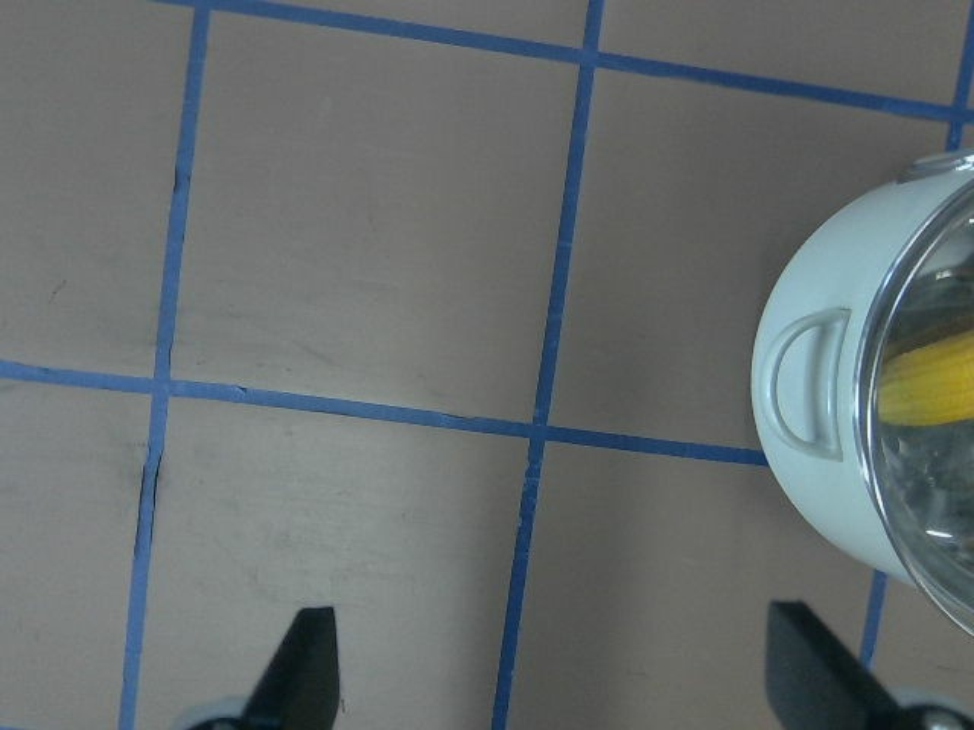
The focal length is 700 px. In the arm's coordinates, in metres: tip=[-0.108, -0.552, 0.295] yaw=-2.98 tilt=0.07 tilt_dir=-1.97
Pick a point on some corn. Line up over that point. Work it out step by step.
Corn: pixel (929, 380)
Spot straight below the gripper: (494, 435)
Offset right in the image ≈ 0.232 m
Offset up in the image ≈ 0.038 m
Image right, in the arm's axes = (cos(yaw), sin(yaw)) = (cos(-2.98), sin(-2.98)) = (-0.987, -0.161)
Image up, in the arm's axes = (-sin(yaw), cos(yaw)) = (0.161, -0.987)
Move = offset right × image right + offset up × image up = 0.232 × (-0.987, -0.161) + 0.038 × (0.161, -0.987) = (-0.223, -0.075) m
New position = tip + move = (-0.108, -0.552) + (-0.223, -0.075) = (-0.331, -0.627) m
Length of the move = √((-0.223)² + (-0.075)²) = 0.235 m
Already lined up (within 0.02 m)? 0.235 ≥ 0.02, so no
